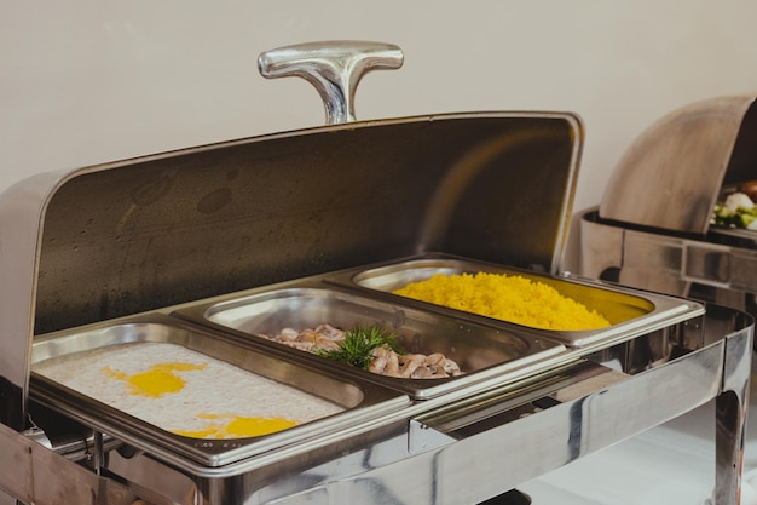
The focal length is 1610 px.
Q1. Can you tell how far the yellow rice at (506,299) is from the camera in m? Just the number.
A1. 1.29

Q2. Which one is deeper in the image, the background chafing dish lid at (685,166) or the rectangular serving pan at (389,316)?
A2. background chafing dish lid

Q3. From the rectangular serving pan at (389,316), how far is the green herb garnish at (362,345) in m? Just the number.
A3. 0.09

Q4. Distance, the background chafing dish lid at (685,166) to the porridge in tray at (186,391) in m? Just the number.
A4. 0.67

